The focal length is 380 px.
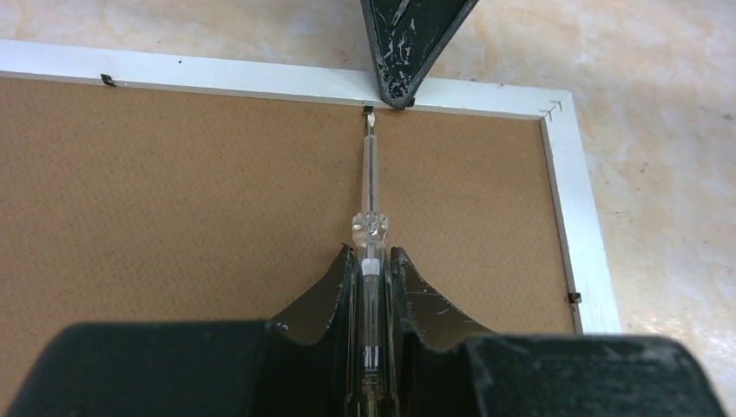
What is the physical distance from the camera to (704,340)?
0.588ft

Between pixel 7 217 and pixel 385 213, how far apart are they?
0.506ft

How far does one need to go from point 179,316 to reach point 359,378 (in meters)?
0.081

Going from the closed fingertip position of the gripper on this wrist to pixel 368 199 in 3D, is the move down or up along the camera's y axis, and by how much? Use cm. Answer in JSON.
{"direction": "up", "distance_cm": 2.3}

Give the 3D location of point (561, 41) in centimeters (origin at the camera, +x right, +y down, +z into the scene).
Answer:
(12.2, -10.9, 24.2)

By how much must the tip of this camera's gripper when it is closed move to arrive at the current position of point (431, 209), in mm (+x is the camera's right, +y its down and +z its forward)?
(26, -19, 21)

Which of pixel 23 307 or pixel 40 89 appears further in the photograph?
pixel 40 89

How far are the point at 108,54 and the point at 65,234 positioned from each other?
9.9 cm

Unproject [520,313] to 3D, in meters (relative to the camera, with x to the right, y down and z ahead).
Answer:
(0.062, 0.045, 0.159)

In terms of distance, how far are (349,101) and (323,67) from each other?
0.041 m

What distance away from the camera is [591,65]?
23.7 centimetres

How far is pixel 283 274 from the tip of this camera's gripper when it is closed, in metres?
0.038

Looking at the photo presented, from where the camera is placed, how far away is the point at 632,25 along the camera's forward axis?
256 mm

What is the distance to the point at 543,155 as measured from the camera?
0.195m

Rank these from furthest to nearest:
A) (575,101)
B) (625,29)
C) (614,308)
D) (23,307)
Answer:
1. (625,29)
2. (575,101)
3. (614,308)
4. (23,307)

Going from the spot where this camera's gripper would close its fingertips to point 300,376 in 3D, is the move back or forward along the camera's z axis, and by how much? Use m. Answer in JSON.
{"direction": "back", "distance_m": 0.101}

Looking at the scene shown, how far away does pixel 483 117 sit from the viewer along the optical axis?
0.199m

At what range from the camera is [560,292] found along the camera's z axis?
0.166 m

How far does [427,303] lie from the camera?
9.3 cm

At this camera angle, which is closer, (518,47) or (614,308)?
(614,308)

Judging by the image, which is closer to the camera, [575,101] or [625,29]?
[575,101]

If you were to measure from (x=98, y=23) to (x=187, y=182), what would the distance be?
12.4cm

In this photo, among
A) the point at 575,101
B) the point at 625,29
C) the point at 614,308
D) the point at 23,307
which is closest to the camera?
the point at 23,307

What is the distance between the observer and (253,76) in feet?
0.623

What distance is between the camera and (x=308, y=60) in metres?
0.214

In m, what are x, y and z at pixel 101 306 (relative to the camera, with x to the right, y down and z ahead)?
(-0.107, 0.038, 0.145)

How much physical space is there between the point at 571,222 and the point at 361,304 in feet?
0.380
